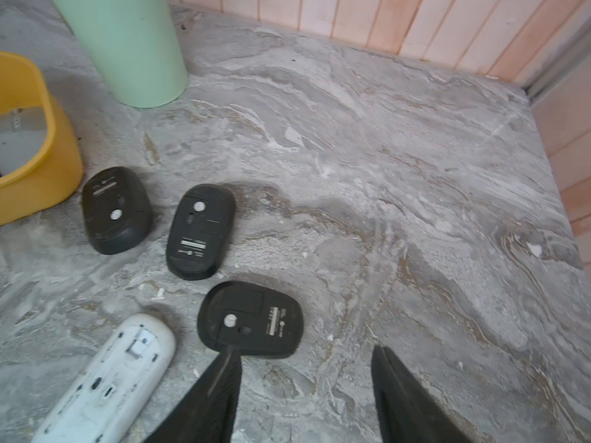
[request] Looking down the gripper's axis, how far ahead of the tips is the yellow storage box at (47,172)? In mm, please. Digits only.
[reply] 170
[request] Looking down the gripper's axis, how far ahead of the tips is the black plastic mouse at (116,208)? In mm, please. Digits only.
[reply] 163
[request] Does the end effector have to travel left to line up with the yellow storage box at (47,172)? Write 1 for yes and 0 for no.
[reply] 1
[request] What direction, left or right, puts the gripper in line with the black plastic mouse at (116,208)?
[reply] left
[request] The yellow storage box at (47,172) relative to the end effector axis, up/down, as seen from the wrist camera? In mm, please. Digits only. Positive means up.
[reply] 17
